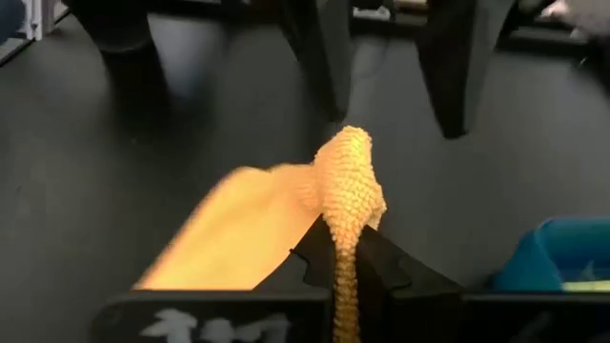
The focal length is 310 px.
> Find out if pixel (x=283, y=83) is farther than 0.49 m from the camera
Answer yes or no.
no
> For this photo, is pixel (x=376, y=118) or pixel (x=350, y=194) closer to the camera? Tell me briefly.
Pixel (x=350, y=194) is nearer.
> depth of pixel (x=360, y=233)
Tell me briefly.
Depth: 0.09 m.
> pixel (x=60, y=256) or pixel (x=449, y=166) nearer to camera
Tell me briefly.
The nearer one is pixel (x=60, y=256).
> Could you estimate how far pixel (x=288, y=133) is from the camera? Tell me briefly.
Somewhere near 0.30 m.
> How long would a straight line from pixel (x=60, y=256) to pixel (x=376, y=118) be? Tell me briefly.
Just about 0.29 m.
